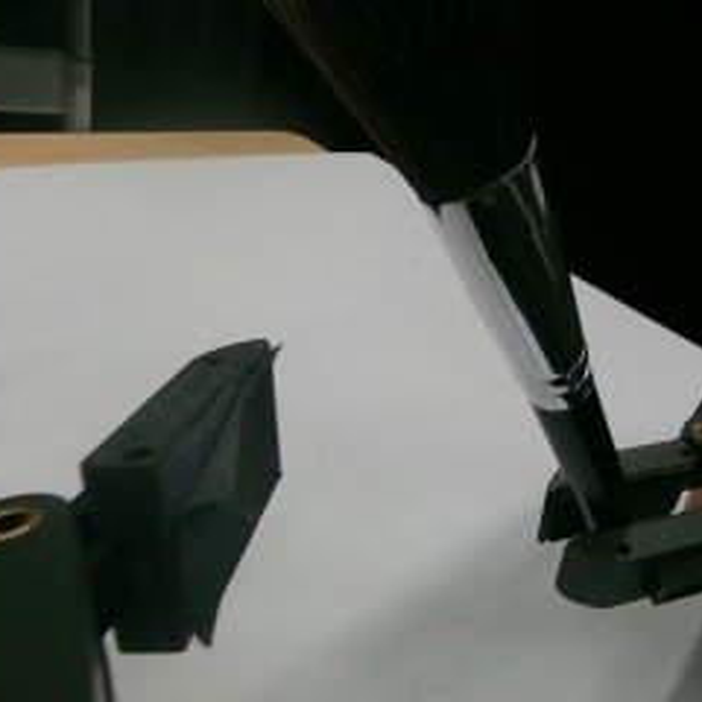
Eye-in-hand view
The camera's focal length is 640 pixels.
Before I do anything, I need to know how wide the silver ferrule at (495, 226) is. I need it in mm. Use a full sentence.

A gripper closing on the silver ferrule at (495, 226) needs an opening of about 13 millimetres.

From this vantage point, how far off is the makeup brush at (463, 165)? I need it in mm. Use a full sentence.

The makeup brush at (463, 165) sits 70 millimetres from the camera.

